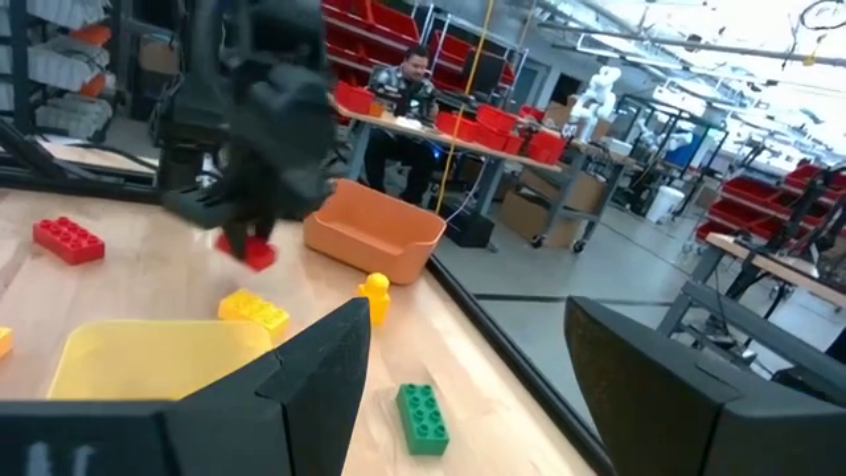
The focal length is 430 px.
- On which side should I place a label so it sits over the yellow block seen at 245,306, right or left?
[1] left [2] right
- 1
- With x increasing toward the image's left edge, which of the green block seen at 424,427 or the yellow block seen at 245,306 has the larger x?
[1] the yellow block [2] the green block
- 1
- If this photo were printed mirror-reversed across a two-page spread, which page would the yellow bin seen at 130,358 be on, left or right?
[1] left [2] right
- 2
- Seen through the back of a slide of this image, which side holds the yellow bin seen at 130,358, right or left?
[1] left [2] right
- 2
